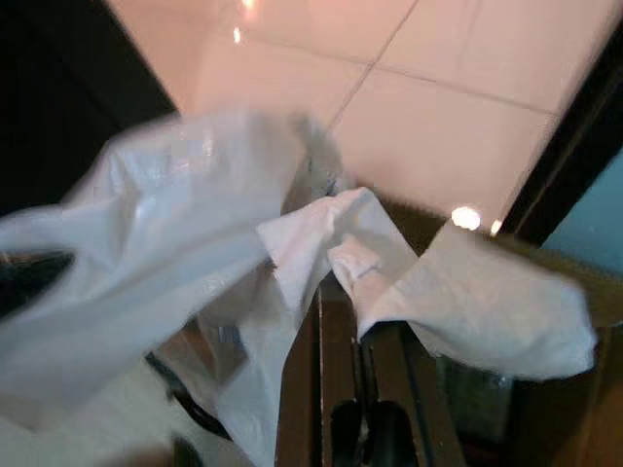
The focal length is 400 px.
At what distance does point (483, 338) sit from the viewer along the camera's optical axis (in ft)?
0.26

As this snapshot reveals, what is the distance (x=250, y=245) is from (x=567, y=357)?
0.288 feet

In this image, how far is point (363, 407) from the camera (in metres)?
0.07

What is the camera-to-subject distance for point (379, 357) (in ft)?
0.23

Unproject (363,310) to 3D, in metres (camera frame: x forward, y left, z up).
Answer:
(0.079, -0.011, -0.016)

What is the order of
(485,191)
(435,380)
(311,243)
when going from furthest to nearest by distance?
(485,191)
(311,243)
(435,380)

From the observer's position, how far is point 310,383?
0.07m

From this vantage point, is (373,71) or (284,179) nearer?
(284,179)

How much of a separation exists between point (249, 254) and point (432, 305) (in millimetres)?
64

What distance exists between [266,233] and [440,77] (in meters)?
1.04

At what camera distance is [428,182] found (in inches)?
34.55

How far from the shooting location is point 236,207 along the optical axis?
12.7 centimetres

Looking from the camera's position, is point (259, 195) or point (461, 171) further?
point (461, 171)

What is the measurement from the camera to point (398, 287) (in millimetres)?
81

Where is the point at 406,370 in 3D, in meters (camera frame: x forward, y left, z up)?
(0.070, -0.017, -0.025)

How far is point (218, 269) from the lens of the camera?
12.7 centimetres
